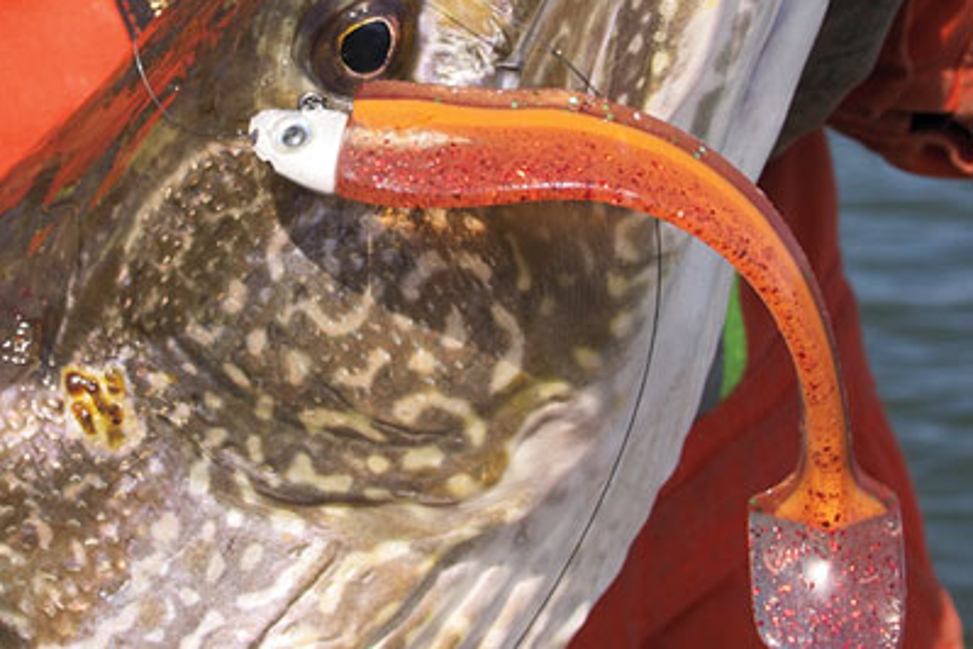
Measured from the camera, the orange soft plastic lure is 385 millimeters away.
In camera coordinates, the point at (210, 84) has a depth of 436 millimeters.
The camera sees the point at (662, 84) at a depth of 405 millimeters.
The point at (352, 374) is at a depth of 429 millimeters.
Along the camera's viewing axis, the point at (286, 586) is 441 millimeters out.
